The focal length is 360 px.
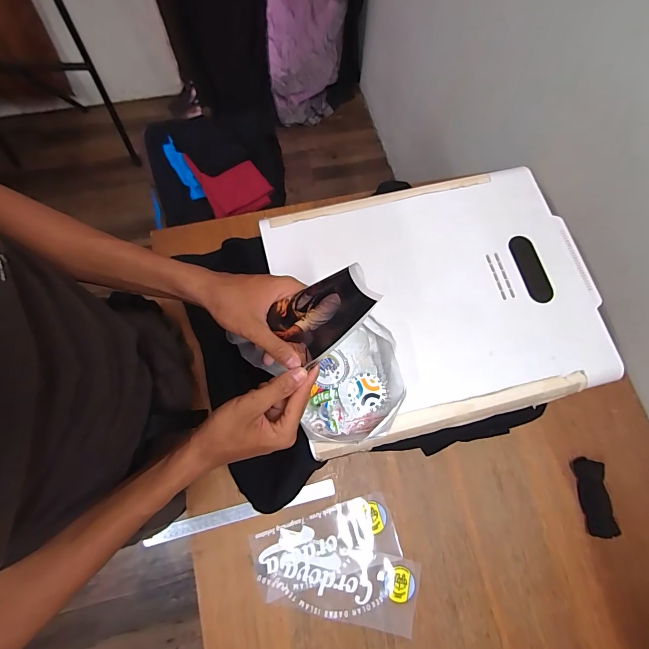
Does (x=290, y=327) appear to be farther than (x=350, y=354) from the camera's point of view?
No

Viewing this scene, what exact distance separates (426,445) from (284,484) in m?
0.268

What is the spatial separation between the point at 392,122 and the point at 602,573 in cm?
201.4

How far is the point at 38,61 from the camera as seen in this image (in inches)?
57.09

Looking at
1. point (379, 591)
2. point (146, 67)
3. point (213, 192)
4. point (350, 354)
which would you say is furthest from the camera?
point (146, 67)

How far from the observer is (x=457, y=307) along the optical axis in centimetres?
59.5

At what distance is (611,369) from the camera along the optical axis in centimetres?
57.2

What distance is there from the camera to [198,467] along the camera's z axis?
34.0 centimetres

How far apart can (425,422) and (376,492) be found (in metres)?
0.211

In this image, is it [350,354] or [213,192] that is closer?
[350,354]

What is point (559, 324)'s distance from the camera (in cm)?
58.4

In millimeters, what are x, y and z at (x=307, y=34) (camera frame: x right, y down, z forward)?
(-83, -1367, 1713)

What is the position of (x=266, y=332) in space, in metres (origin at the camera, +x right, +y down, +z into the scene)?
(-0.060, 0.008, 0.374)

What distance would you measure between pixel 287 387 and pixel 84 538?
8.94 inches

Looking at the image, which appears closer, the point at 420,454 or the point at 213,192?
the point at 420,454

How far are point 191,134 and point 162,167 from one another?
132 millimetres

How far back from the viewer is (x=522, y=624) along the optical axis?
1.994ft

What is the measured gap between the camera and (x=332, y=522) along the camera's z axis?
2.107 feet

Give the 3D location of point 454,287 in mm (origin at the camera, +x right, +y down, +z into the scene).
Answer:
(218, -61, 607)

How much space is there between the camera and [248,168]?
1046 mm

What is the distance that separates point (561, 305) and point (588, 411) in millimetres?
267

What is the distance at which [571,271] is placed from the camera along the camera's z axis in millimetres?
617

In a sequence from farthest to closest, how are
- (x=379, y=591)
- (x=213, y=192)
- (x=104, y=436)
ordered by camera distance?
(x=213, y=192) → (x=379, y=591) → (x=104, y=436)
